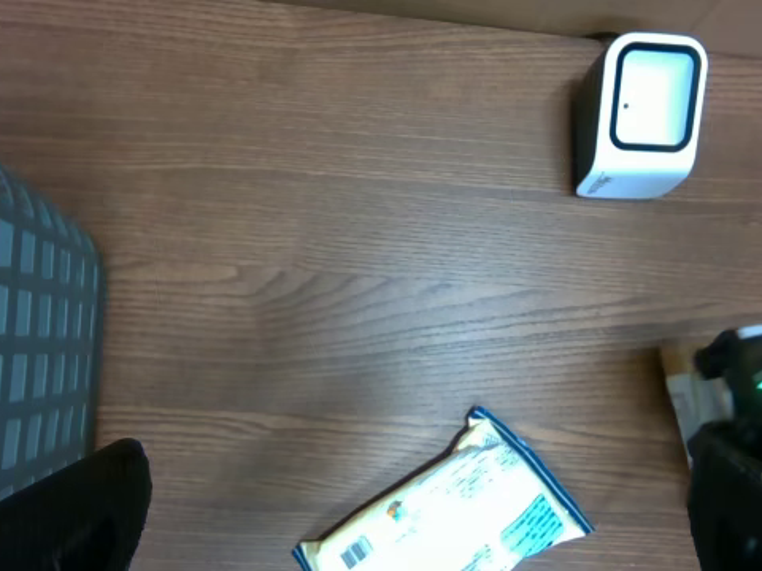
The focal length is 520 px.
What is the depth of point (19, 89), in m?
0.448
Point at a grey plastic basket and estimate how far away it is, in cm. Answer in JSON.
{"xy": [0, 262], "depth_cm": 26.8}
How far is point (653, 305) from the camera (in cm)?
48.0
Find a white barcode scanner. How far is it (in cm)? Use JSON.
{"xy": [638, 97], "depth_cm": 41.7}
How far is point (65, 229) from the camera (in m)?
0.350
